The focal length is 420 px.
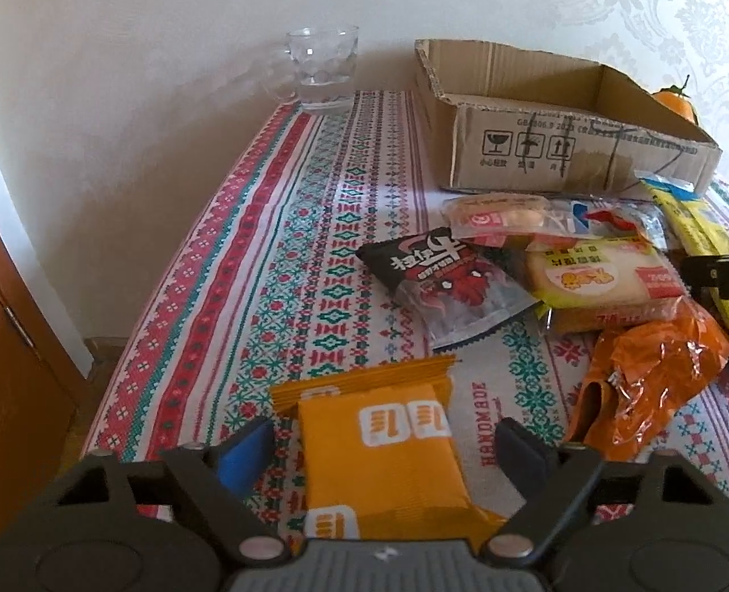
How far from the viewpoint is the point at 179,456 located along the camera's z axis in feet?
0.283

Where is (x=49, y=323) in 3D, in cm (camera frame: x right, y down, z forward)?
(-65.2, 4.5, 69.5)

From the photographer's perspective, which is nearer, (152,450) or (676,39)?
(152,450)

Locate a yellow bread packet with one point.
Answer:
(601, 282)

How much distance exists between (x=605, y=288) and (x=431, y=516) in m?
0.142

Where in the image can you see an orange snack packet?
(378,453)

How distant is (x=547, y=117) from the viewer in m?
0.250

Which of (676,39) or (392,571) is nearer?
(392,571)

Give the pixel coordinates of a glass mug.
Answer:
[323, 70]

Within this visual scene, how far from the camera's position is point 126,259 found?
2.224 ft

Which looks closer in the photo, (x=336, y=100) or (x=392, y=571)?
(x=392, y=571)

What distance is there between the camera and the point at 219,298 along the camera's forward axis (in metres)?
0.227

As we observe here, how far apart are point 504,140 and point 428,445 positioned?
22.3cm

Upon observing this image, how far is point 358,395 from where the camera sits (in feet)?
0.458

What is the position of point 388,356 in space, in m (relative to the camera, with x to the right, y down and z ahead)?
(0.011, 0.028, 0.193)

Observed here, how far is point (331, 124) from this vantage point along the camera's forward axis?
1.361 feet

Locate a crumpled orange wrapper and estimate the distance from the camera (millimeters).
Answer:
(652, 379), 154 millimeters

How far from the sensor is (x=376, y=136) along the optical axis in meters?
0.386

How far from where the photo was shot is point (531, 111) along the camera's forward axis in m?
0.249

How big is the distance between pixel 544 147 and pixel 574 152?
0.082 ft

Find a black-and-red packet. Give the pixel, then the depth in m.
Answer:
[447,282], 0.196 m

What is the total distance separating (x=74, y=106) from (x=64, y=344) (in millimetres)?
508
